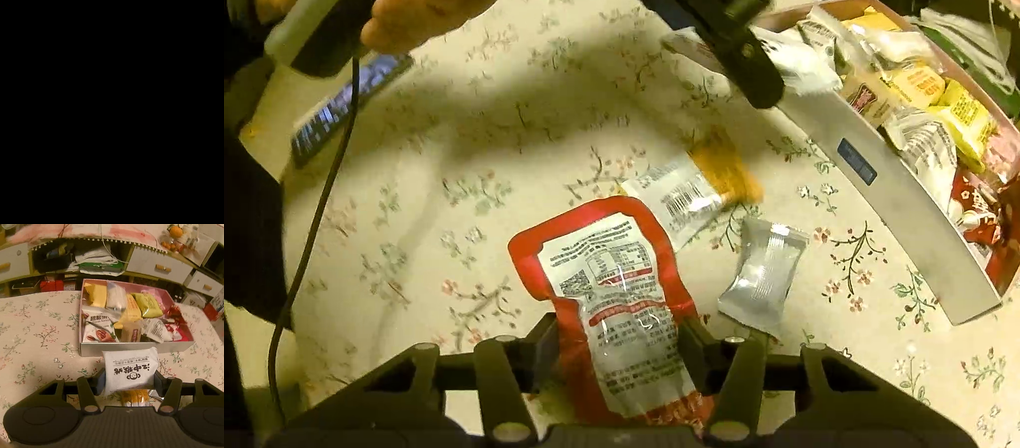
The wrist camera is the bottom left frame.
**How wide is the white packet at column 131, row 370 where the fingers would close on it?
A. 10 centimetres
B. 3 centimetres
C. 6 centimetres**
C

**Can you see whether the white packet at column 131, row 370 or the floral cloth at column 38, row 336 is farther from the camera?
A. the floral cloth
B. the white packet**
A

**Estimate the distance that separates the white packet at column 131, row 370 and the orange packet at column 135, row 398.
A. 2 centimetres
B. 8 centimetres
C. 3 centimetres
D. 5 centimetres**
B

